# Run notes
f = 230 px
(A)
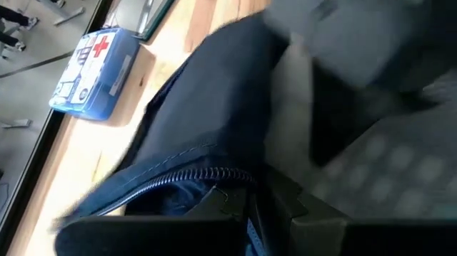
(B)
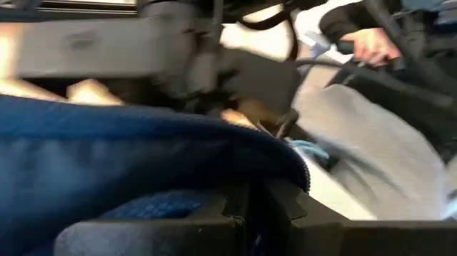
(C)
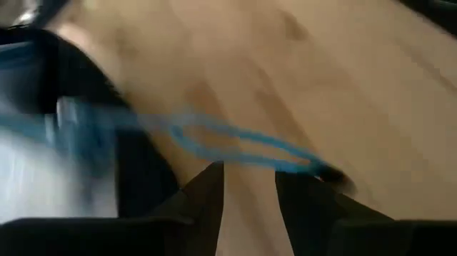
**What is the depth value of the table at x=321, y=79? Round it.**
Approximately 6 in

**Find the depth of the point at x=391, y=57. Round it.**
Approximately 6 in

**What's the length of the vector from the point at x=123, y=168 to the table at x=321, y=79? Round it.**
Approximately 7 in

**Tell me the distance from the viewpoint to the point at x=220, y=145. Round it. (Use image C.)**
Approximately 7 in

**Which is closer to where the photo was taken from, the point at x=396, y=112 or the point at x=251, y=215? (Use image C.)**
The point at x=396, y=112

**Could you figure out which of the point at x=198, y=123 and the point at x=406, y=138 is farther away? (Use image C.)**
The point at x=198, y=123

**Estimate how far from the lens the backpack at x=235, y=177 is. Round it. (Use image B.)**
Approximately 3 in

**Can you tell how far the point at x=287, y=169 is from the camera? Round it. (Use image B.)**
Approximately 4 in

